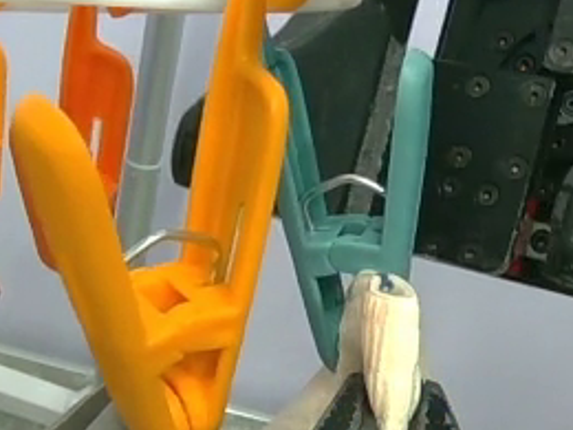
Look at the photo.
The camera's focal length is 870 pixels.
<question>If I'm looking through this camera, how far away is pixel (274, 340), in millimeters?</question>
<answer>801 millimeters</answer>
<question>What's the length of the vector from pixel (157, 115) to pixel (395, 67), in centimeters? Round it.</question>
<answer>39 centimeters</answer>
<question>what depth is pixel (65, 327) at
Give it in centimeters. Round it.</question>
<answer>82 centimeters</answer>
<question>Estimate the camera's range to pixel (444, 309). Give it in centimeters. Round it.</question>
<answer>76 centimeters</answer>
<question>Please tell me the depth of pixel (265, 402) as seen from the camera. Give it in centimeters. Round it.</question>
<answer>83 centimeters</answer>
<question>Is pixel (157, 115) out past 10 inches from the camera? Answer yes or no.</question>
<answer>yes</answer>
